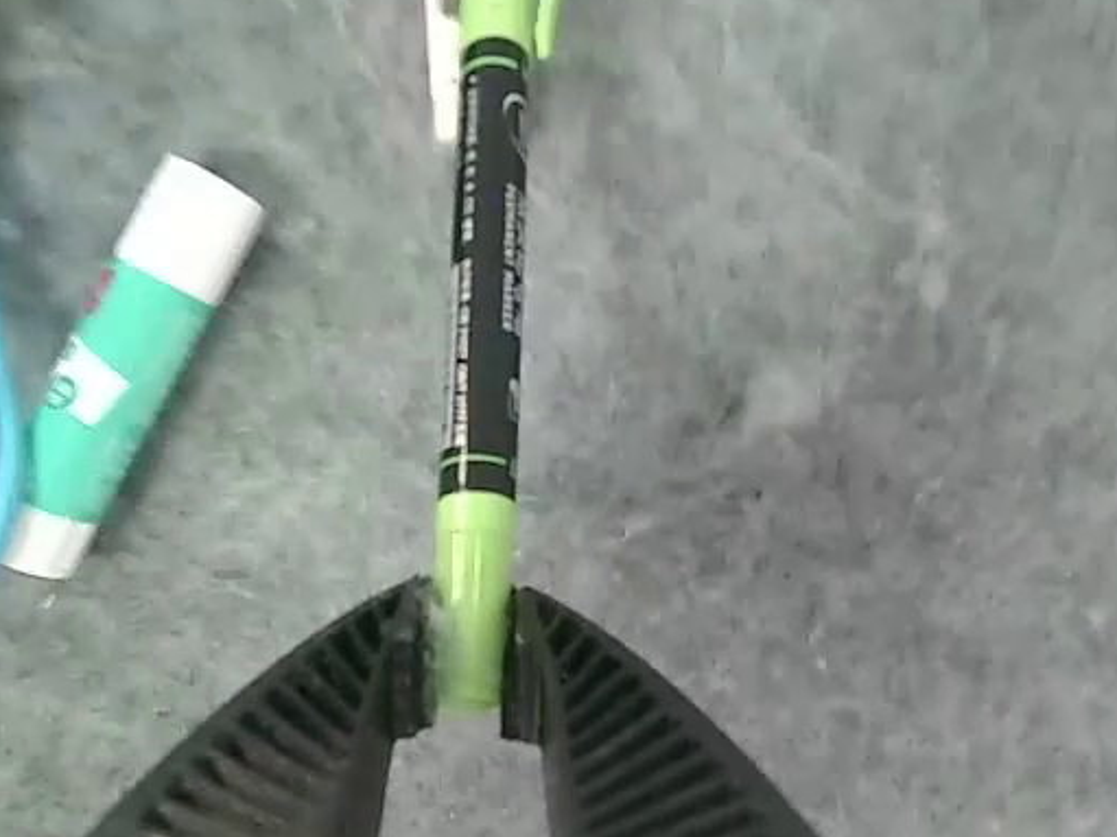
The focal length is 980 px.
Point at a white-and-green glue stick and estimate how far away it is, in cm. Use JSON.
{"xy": [193, 230], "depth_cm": 18.8}
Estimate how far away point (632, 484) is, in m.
0.21
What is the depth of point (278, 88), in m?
0.20
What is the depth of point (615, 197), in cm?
21.2
